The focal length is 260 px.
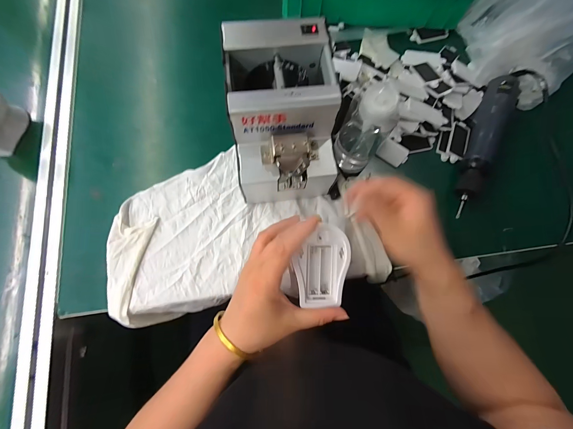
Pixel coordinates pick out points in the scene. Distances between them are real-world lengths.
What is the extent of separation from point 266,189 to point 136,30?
5.205 ft

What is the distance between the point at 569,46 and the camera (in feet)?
1.32

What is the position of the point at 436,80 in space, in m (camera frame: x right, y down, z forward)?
(0.240, -0.214, 0.420)

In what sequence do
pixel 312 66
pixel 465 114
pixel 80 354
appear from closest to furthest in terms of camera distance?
pixel 312 66, pixel 80 354, pixel 465 114

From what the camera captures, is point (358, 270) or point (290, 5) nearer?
point (358, 270)

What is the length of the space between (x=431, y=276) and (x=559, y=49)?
1.451 ft

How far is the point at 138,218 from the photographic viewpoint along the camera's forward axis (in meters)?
0.38

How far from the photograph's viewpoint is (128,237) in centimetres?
37.0

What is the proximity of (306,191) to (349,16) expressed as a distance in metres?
0.34

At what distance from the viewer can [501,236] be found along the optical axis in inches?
15.44

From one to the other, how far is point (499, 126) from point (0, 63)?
6.866 feet

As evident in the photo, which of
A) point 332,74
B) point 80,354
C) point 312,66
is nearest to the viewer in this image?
point 332,74

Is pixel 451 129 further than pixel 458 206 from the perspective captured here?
Yes

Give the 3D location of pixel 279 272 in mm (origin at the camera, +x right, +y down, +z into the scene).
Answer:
(-7, 54, 247)

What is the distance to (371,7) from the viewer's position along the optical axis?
458 mm

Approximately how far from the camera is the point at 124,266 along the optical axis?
362 mm

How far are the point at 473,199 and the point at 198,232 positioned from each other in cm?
40.7

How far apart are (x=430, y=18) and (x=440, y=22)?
0.02m

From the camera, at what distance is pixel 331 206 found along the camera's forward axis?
1.306ft

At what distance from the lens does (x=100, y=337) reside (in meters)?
0.90

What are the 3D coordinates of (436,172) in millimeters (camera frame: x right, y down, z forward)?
(242, -67, 423)

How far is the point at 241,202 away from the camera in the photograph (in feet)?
1.29

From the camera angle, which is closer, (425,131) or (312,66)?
(312,66)
